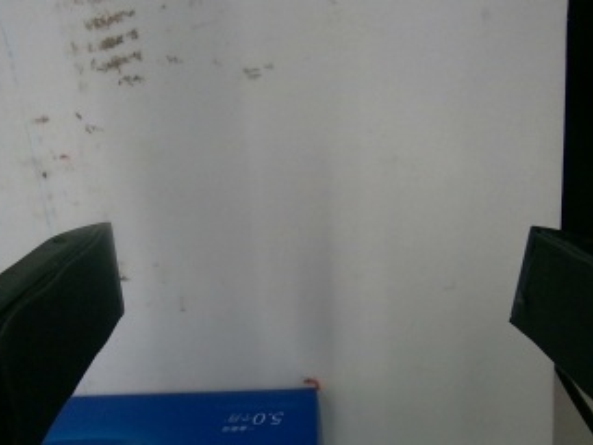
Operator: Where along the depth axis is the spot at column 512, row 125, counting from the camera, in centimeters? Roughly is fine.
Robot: 22 centimeters
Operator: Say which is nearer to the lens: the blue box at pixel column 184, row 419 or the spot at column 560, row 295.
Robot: The spot at column 560, row 295
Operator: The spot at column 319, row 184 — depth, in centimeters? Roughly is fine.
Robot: 23 centimeters
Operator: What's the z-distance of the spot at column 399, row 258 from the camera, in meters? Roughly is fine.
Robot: 0.23 meters
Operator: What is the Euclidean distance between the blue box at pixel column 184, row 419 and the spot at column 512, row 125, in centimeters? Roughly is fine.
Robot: 24 centimeters
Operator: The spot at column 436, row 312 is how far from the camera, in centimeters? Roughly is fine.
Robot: 24 centimeters
